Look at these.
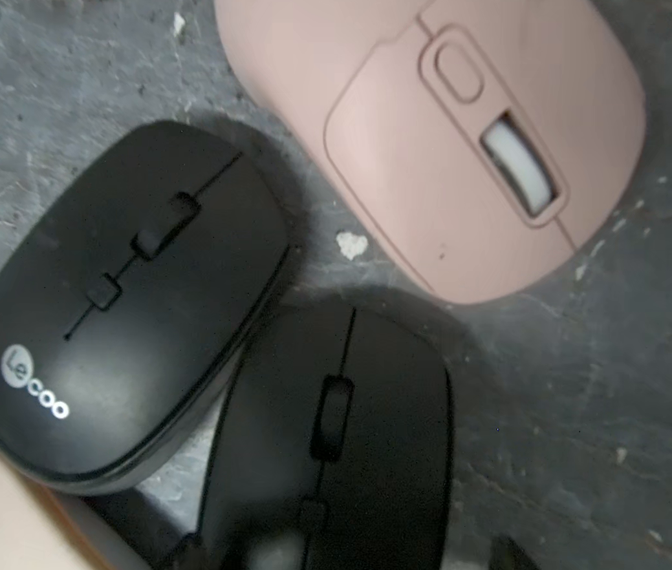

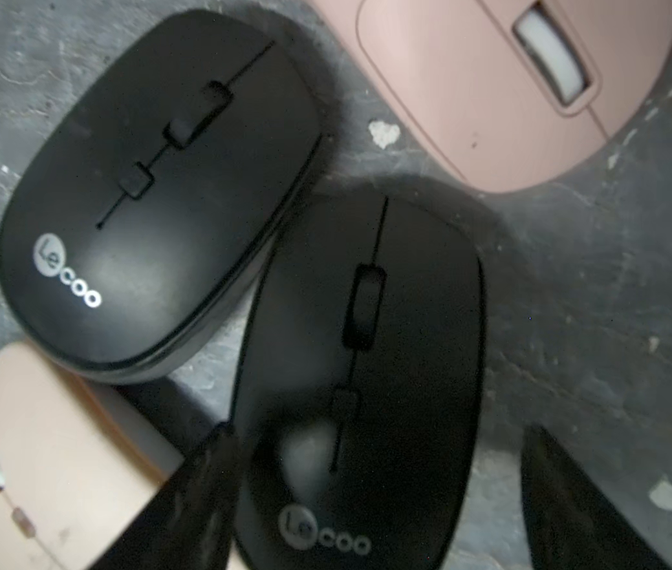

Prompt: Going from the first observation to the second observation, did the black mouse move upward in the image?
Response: Yes

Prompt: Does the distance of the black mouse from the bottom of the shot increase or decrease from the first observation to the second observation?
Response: Increase

